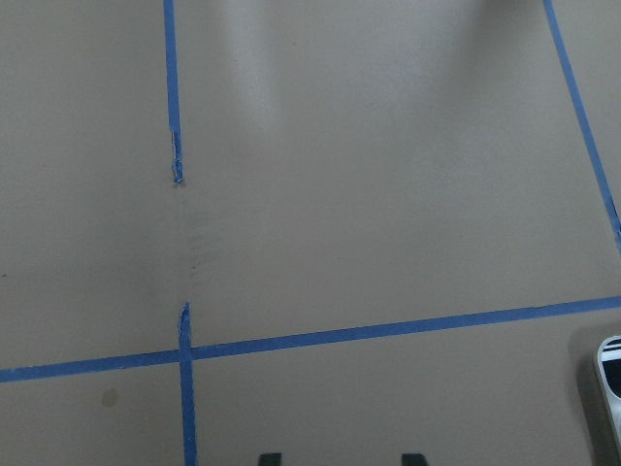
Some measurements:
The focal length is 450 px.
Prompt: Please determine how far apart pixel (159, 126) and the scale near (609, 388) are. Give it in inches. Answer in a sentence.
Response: The scale near (609, 388) lies at a distance from pixel (159, 126) of about 17.5 in.

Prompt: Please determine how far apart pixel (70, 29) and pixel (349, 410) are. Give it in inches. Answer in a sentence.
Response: Pixel (349, 410) lies at a distance from pixel (70, 29) of about 17.2 in.

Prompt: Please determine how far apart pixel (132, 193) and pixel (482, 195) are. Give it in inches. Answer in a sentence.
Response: Pixel (482, 195) lies at a distance from pixel (132, 193) of about 12.5 in.

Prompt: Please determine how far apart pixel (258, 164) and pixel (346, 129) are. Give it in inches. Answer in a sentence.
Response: Pixel (346, 129) lies at a distance from pixel (258, 164) of about 3.6 in.

